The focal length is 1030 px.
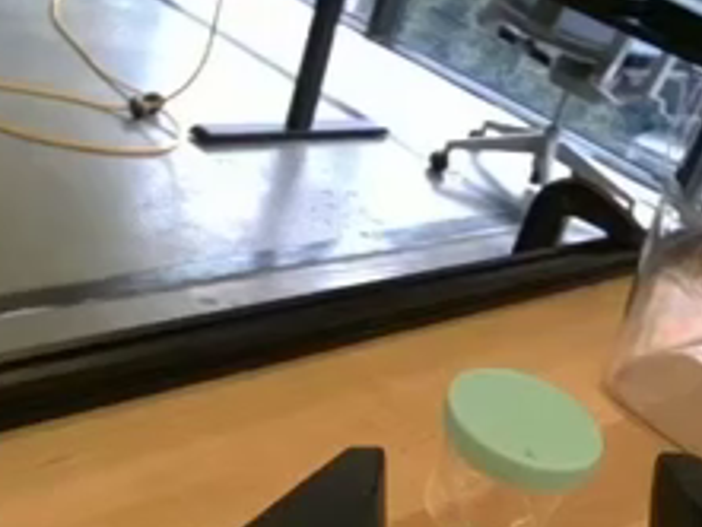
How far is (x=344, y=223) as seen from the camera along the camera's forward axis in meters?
2.748

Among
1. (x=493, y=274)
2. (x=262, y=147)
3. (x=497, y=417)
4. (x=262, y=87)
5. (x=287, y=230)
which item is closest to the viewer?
(x=497, y=417)

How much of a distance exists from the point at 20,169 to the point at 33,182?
0.059m

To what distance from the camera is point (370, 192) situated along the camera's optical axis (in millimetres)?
3003

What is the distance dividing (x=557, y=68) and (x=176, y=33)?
1.491 metres

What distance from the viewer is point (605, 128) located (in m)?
3.448

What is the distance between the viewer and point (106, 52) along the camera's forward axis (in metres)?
3.428

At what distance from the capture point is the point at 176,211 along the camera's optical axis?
2559 mm

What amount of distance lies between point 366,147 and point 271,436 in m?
2.946

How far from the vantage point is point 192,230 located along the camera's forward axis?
2.491 metres

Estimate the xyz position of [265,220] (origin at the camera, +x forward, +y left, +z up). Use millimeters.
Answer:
(2639, 213, 106)

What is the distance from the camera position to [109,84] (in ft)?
10.428

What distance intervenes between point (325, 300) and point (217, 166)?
243.1cm

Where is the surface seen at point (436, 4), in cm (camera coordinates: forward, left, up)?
(398.6, -33.5, 98.9)

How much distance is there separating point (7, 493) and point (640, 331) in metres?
0.292

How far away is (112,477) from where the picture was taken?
14.06 inches

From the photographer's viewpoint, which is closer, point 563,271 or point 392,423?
point 392,423

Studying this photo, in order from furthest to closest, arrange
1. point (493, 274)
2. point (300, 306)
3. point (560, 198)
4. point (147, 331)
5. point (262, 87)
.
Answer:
point (262, 87) → point (560, 198) → point (493, 274) → point (300, 306) → point (147, 331)

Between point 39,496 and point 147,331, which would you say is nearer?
point 39,496

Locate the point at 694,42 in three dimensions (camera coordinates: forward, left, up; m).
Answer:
(1.969, -0.664, 0.426)

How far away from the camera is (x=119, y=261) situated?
2.254 meters

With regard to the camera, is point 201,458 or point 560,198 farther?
point 560,198

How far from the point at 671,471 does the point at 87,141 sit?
2.799m
